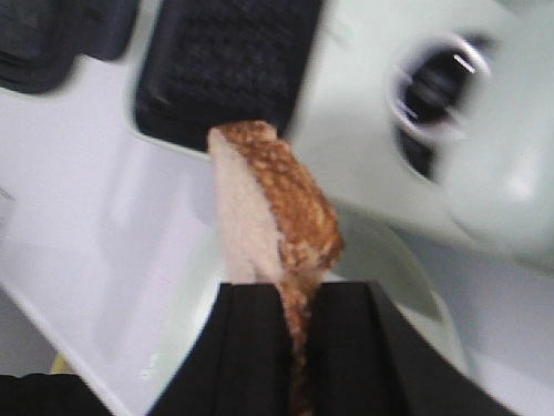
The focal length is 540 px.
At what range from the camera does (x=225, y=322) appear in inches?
4.01

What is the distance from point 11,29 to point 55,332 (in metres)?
0.243

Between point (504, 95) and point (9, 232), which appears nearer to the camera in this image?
point (504, 95)

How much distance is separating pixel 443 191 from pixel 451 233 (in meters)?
0.046

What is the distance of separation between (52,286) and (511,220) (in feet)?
1.353

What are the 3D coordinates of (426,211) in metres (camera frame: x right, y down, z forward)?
(0.049, 0.001, 0.179)

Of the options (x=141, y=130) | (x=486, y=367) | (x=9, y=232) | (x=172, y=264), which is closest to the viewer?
(x=486, y=367)

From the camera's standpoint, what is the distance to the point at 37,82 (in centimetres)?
30.1

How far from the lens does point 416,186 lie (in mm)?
182

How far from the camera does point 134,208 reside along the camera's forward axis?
0.397 metres

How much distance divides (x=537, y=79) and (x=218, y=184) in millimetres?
89

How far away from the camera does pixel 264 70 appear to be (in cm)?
24.8

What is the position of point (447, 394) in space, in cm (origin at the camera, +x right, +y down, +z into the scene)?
(2.4, 2.6, 7.8)

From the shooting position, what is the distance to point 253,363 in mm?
90

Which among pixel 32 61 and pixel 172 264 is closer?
pixel 32 61

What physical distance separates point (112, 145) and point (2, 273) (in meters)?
0.195

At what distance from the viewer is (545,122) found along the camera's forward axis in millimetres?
121

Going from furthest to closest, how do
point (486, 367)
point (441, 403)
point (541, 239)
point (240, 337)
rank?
point (486, 367), point (541, 239), point (240, 337), point (441, 403)

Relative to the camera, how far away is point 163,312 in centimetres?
35.6

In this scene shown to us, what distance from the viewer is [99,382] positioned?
1.276 ft

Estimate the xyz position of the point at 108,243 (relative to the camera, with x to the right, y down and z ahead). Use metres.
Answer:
(-0.125, 0.026, 0.411)

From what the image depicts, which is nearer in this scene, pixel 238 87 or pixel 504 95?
pixel 504 95

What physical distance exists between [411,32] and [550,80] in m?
0.079
